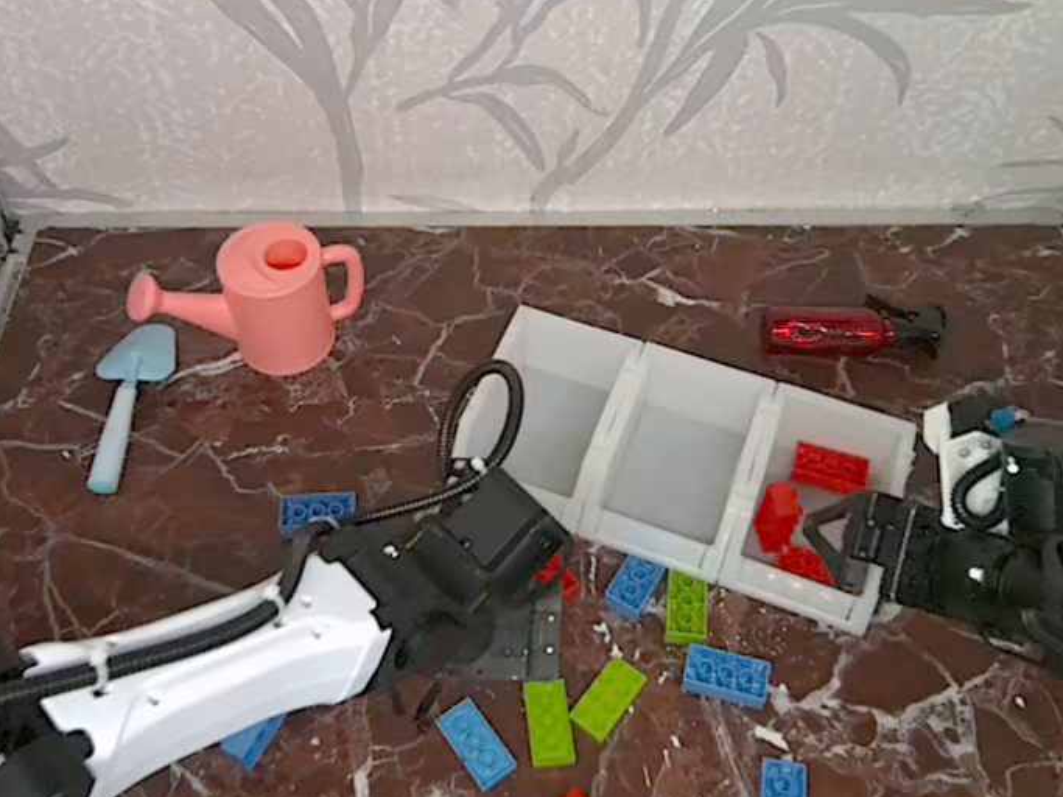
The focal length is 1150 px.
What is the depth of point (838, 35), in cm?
110.3
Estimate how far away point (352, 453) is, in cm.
104.8
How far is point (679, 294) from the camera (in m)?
1.17
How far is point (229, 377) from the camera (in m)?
1.11
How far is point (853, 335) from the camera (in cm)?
108.3
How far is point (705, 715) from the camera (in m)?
0.89
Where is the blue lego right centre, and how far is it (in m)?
(707, 671), 0.898 m
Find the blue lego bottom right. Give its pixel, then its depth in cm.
(785, 789), 83.6 cm
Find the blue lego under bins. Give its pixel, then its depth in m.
(631, 587), 0.942 m
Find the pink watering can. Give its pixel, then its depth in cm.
(284, 294), 102.6 cm
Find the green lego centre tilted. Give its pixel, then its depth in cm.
(604, 698), 89.3 cm
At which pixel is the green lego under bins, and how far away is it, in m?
(687, 592), 0.939 m
